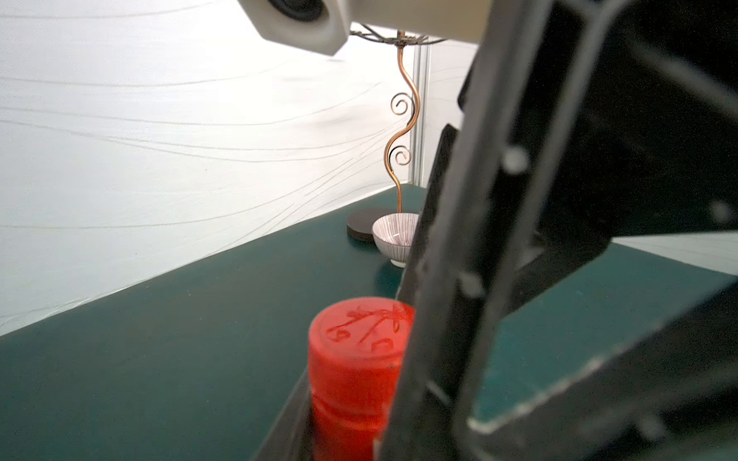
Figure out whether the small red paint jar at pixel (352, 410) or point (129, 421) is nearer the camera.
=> small red paint jar at pixel (352, 410)
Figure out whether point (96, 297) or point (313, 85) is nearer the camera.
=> point (96, 297)
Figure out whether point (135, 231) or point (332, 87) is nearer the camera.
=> point (135, 231)
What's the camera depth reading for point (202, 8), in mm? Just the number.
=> 403
